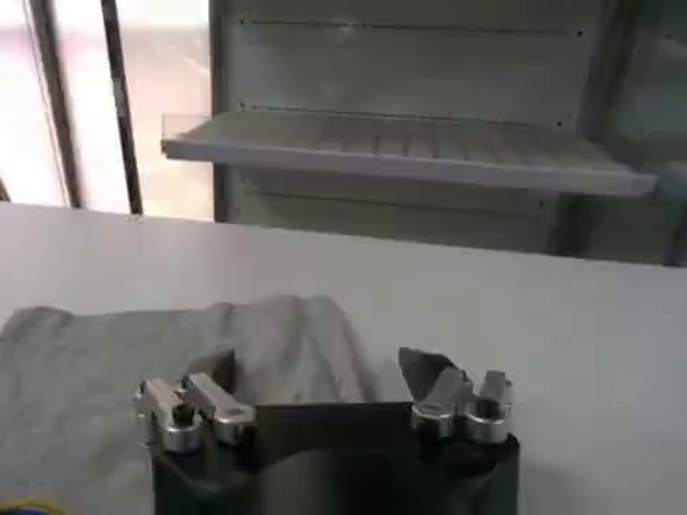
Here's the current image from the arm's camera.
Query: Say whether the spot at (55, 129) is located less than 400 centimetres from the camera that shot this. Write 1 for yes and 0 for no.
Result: 1
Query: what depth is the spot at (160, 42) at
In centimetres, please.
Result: The depth is 138.9 centimetres.
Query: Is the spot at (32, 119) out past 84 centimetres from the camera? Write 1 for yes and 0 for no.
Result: 1
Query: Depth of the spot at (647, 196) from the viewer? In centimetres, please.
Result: Estimated at 86.7 centimetres.
